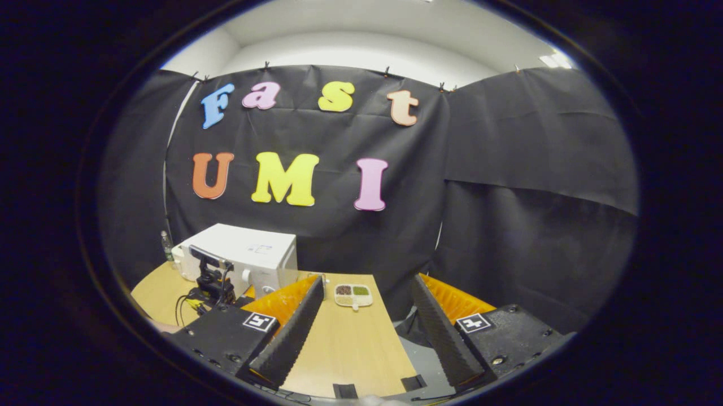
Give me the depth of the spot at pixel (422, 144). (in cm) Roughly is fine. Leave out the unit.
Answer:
93
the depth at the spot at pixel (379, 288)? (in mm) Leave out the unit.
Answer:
1037
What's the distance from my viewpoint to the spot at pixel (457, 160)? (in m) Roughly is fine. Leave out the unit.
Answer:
0.86
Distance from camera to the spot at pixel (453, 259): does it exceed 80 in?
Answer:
no
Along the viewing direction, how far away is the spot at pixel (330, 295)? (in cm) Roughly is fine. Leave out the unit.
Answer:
67
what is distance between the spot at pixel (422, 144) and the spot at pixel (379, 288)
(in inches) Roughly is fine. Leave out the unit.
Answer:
41
